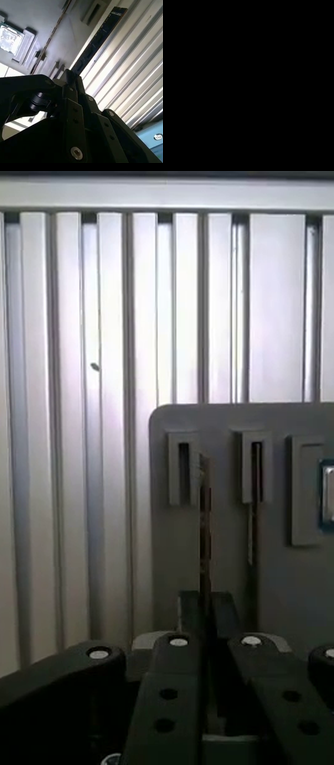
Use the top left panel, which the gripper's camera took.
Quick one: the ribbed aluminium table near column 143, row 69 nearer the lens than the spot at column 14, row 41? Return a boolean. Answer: false
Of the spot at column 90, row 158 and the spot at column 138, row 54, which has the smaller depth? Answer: spot at column 90, row 158
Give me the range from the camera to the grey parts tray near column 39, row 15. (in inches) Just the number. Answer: 8.4
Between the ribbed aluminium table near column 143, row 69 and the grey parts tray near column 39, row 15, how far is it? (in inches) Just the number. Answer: 7.7
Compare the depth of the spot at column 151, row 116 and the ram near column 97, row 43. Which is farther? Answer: spot at column 151, row 116
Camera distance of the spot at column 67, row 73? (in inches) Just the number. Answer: 5.7
